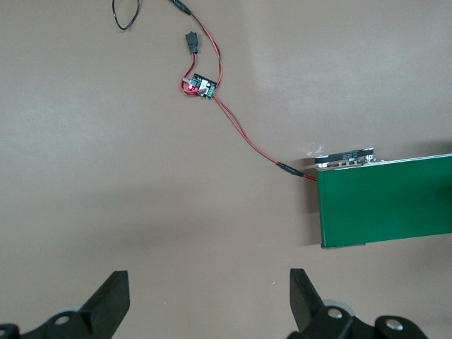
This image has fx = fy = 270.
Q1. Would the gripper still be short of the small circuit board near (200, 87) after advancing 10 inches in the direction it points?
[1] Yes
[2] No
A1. [1] Yes

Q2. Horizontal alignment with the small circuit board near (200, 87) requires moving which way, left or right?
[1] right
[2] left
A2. [2] left

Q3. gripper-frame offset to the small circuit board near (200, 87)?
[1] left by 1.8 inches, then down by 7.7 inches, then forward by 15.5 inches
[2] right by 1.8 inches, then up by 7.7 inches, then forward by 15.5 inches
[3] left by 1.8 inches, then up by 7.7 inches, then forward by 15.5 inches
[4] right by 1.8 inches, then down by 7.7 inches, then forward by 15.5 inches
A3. [3] left by 1.8 inches, then up by 7.7 inches, then forward by 15.5 inches

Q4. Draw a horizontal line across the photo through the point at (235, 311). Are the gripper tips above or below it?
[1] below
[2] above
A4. [2] above

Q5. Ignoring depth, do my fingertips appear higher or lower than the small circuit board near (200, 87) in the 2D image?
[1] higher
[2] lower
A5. [2] lower

